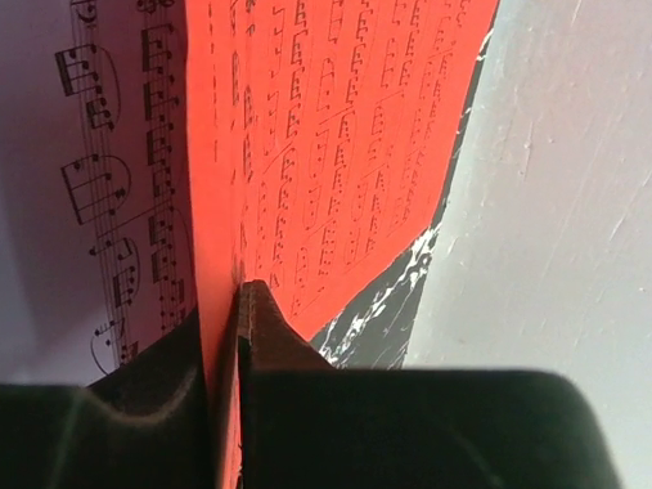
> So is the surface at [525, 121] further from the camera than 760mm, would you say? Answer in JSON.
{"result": false}
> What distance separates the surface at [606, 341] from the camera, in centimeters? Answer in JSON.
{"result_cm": 42.4}
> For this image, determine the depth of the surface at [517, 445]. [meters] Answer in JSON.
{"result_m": 0.034}
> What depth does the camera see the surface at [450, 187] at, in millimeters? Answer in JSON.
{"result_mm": 398}
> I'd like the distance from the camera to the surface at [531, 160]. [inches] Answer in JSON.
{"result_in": 15.0}
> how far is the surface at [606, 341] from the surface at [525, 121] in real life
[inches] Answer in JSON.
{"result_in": 6.8}
